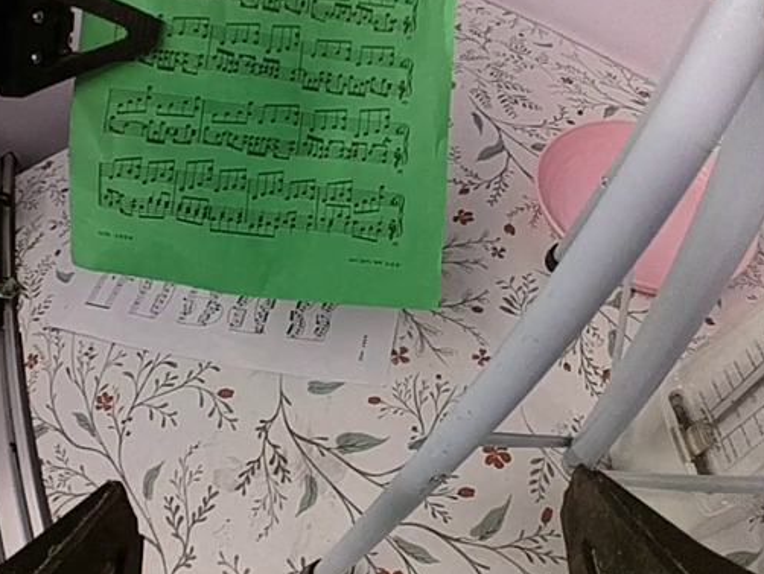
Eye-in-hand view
If the pink plate at (580, 174) were knocked straight sideways toward the closer of the photo's left and right edges, which edge would it head for, right or left?
[1] right [2] left
1
Splitting the photo down the middle, which half would be wrong to throw away if the part of the pink plate at (580, 174) is needed, right or left?
[1] left [2] right
2
From the viewpoint of someone looking back toward the camera, is the white metronome on their left or right?
[1] left [2] right
1
